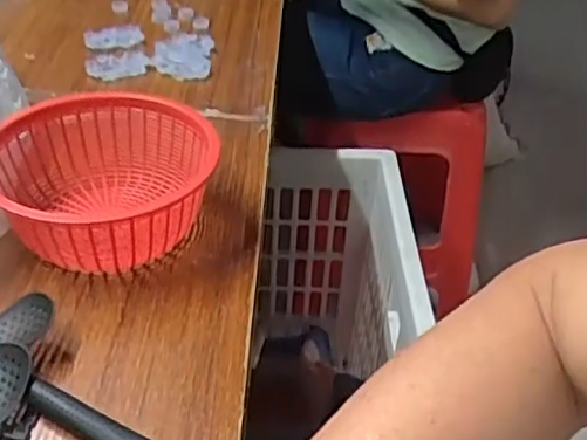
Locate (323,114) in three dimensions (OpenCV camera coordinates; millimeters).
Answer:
(50, -176, 1205)

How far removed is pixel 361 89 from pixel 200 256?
65.0 cm

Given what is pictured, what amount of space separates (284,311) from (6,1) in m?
0.658

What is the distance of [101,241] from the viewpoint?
0.515 meters

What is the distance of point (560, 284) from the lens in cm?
35.9

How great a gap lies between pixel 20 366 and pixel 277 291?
2.584 ft

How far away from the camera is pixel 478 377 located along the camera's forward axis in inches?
13.49

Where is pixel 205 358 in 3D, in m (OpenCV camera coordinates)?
(-0.061, 0.096, 0.499)

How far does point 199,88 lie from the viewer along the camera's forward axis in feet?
2.702

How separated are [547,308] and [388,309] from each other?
2.049 feet

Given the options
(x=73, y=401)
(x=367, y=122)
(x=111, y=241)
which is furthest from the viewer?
(x=367, y=122)

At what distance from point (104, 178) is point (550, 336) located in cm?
42.5

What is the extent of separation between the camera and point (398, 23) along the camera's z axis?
1110 millimetres

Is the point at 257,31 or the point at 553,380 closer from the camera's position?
the point at 553,380

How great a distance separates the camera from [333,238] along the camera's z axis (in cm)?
116.2

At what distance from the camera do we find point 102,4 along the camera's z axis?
3.183 ft

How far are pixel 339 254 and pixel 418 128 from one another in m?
0.253

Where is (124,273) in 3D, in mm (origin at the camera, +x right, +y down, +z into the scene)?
(-130, 41, 558)

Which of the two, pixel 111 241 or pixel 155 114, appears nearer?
pixel 111 241

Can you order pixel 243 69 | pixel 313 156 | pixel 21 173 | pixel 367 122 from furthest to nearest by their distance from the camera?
pixel 367 122 → pixel 313 156 → pixel 243 69 → pixel 21 173

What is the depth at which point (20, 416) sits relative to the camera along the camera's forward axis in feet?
1.485

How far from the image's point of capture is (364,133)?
1.237 meters

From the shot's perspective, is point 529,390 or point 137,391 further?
point 137,391
